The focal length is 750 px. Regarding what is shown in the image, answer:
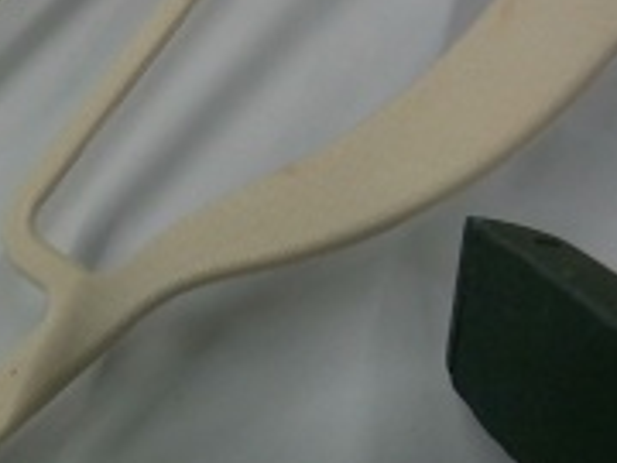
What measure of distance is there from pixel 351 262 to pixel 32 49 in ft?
0.30

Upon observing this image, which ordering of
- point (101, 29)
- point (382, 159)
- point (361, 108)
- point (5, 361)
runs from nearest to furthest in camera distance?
point (382, 159), point (5, 361), point (361, 108), point (101, 29)

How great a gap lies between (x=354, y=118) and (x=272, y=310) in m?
0.04

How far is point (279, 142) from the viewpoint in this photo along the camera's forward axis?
0.464ft

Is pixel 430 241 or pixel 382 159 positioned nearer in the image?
pixel 382 159

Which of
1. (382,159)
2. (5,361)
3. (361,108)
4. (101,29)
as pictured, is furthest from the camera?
(101,29)

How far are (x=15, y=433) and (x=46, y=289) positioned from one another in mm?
26

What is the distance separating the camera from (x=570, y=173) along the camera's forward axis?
130mm

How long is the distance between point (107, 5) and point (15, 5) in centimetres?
2.6

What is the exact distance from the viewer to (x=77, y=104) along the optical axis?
0.506 ft

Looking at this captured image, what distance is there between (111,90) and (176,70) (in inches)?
0.57

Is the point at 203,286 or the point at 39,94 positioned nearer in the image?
the point at 203,286

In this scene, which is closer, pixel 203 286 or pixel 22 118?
pixel 203 286

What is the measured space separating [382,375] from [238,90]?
0.209ft

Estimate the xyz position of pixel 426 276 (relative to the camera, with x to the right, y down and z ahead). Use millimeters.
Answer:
(18, 7, 124)

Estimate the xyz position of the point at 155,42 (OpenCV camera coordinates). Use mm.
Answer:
(-33, -41, 158)

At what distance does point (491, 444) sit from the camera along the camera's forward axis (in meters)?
0.11

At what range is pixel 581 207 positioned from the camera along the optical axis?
12.7cm

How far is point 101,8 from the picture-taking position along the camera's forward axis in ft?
0.55

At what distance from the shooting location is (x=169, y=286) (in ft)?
0.40

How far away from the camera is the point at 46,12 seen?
17.0 cm

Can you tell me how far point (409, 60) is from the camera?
0.15 metres

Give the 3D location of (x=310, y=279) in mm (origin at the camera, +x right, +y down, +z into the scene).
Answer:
(0, 8, 127)
